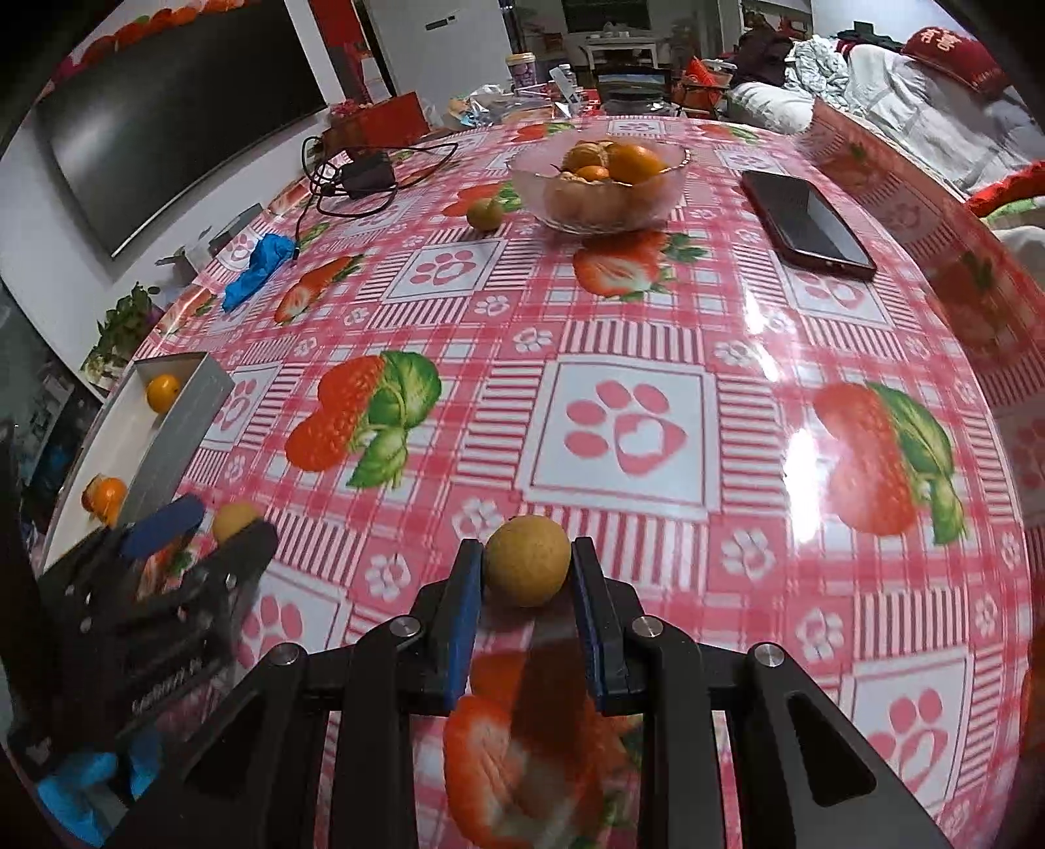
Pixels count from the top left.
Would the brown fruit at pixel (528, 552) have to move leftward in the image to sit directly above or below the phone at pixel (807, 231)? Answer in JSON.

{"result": "no"}

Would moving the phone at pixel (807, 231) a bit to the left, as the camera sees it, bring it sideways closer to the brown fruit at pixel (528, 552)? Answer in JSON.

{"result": "yes"}

